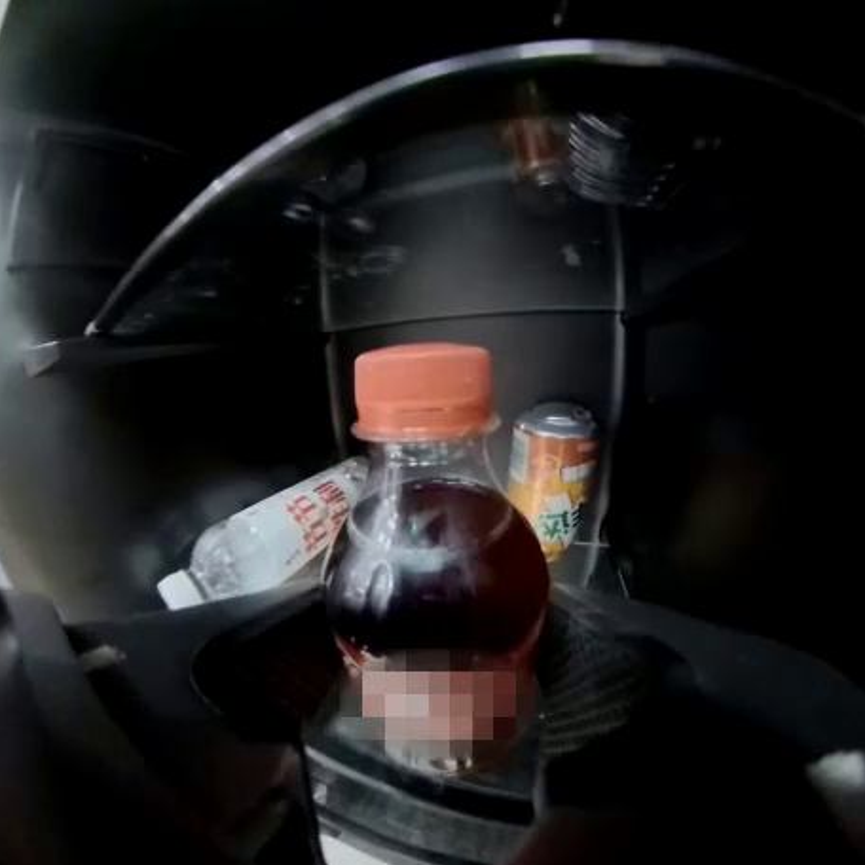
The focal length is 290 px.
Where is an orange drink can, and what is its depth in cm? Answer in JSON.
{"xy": [552, 471], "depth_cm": 19.6}
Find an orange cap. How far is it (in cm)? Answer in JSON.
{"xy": [423, 393], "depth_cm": 5.6}
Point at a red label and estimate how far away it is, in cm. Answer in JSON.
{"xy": [268, 537], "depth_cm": 18.6}
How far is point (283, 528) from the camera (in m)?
0.199
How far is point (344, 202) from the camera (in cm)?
23.5
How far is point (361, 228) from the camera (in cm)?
24.5
